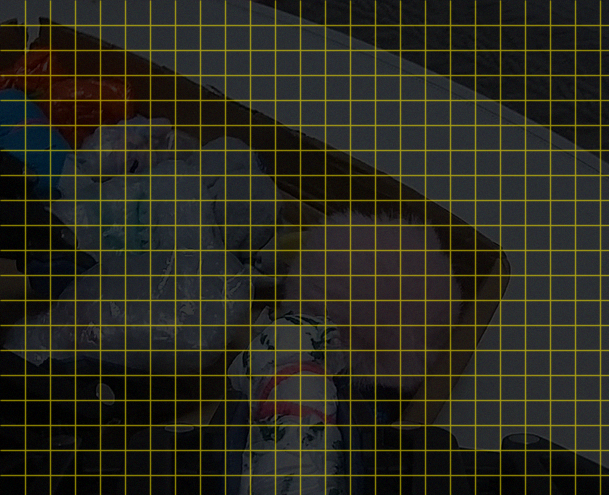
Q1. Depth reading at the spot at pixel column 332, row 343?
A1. approx. 14.3cm

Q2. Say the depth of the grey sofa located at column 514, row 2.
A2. approx. 87.9cm

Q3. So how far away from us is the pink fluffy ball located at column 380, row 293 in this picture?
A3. approx. 17.1cm

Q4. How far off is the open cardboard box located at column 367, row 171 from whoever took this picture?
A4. approx. 22.3cm

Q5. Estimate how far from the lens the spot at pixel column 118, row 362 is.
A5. approx. 15.5cm

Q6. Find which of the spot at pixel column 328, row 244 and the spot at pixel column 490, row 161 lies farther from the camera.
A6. the spot at pixel column 490, row 161

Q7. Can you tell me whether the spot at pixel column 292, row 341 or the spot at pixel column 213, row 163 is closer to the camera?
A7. the spot at pixel column 292, row 341

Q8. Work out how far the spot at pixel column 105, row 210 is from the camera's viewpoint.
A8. approx. 19.4cm

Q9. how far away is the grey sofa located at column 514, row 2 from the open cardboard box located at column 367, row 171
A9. approx. 86.1cm

